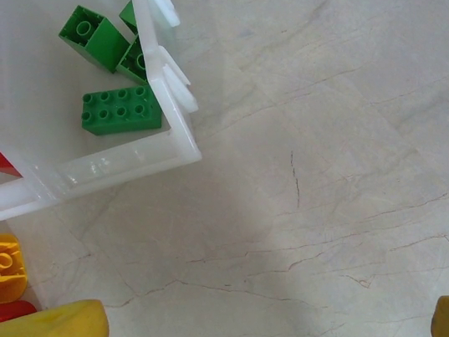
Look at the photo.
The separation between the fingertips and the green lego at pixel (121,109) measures 240 mm.
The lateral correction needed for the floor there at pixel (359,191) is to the right.
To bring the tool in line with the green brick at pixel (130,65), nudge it left.
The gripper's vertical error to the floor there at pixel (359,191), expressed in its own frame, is 35 mm down.
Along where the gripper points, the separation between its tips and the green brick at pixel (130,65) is 228 mm.
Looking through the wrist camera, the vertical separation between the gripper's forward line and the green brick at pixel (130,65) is 47 mm up.
